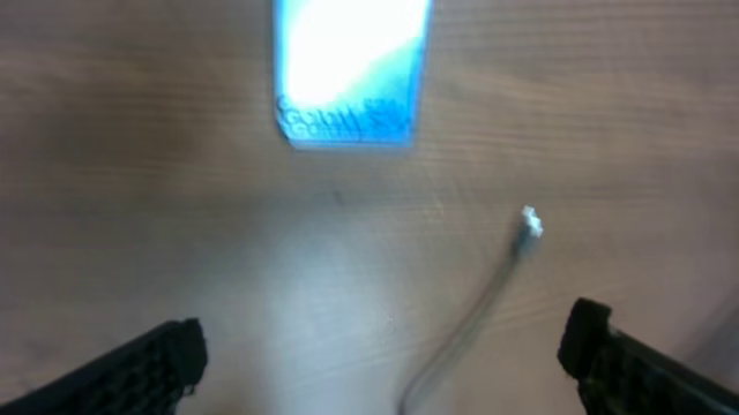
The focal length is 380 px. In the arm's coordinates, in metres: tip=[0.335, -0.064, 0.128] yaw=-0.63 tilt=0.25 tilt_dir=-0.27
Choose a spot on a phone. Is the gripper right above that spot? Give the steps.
Phone: pixel (350, 42)
Going straight down, the gripper lands at: (313, 180)
Error right in the image: about 0.022 m
Error up in the image: about 0.077 m
Image right, in the arm's axes = (cos(yaw), sin(yaw)) = (cos(-0.63), sin(-0.63)) = (0.808, -0.589)
Image up, in the arm's axes = (-sin(yaw), cos(yaw)) = (0.589, 0.808)
Move = error right * image right + error up * image up = 0.022 * (0.808, -0.589) + 0.077 * (0.589, 0.808) = (0.063, 0.049) m
New position = tip + move = (0.335, -0.064) + (0.063, 0.049) = (0.398, -0.015) m
Length of the move = sqrt(0.063^2 + 0.049^2) = 0.080 m
Lined up (within 0.02 m)? 0.080 >= 0.02, so no
